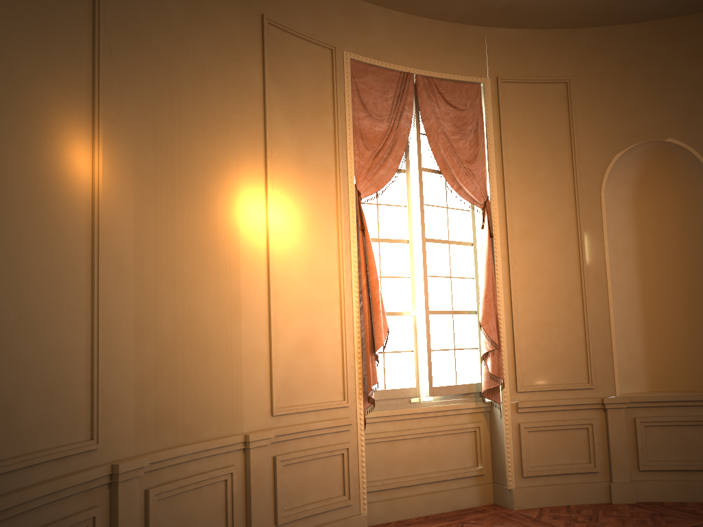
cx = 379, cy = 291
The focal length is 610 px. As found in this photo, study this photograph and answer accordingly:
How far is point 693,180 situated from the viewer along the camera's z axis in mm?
5550

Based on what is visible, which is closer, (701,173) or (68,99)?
(68,99)

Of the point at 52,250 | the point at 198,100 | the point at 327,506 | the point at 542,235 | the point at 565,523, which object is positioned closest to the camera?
the point at 52,250

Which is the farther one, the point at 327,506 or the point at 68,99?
the point at 327,506

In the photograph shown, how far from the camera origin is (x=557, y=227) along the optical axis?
5.43 m

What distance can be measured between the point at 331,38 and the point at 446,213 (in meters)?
1.73

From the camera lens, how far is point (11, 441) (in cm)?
238

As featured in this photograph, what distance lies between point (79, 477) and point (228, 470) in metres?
1.11

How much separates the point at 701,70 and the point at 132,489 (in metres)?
5.56

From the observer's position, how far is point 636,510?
4.91 m

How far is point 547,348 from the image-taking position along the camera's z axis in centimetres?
531

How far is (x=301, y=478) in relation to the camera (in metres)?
4.20

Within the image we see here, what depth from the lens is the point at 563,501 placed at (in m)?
5.16

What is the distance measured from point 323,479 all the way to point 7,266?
104 inches

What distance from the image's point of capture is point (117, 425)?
3.01m

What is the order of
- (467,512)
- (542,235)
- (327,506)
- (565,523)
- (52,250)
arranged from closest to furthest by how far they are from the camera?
(52,250)
(327,506)
(565,523)
(467,512)
(542,235)

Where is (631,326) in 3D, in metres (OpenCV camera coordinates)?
(2.37, 0.33, 5.72)

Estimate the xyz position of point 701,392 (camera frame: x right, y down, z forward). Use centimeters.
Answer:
(287, 90, 542)

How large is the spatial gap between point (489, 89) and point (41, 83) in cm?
384

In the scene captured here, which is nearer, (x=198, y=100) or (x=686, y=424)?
(x=198, y=100)

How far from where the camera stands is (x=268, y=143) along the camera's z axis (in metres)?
4.23

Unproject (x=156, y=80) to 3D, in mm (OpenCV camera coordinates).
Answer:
(-1270, -1203, 3471)

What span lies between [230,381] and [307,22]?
2.78 m
